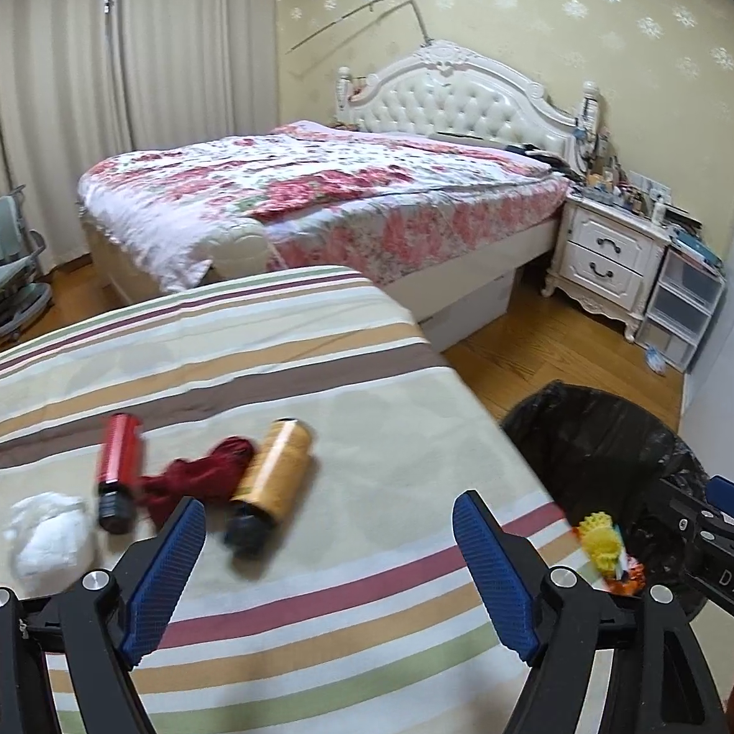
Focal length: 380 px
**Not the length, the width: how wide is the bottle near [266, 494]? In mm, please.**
~26 mm

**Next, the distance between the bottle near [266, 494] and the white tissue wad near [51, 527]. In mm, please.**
~104 mm

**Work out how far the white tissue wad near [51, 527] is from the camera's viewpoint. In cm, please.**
~13.3 cm

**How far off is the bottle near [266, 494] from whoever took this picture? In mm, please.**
~163 mm

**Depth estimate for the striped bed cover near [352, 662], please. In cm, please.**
~12.5 cm

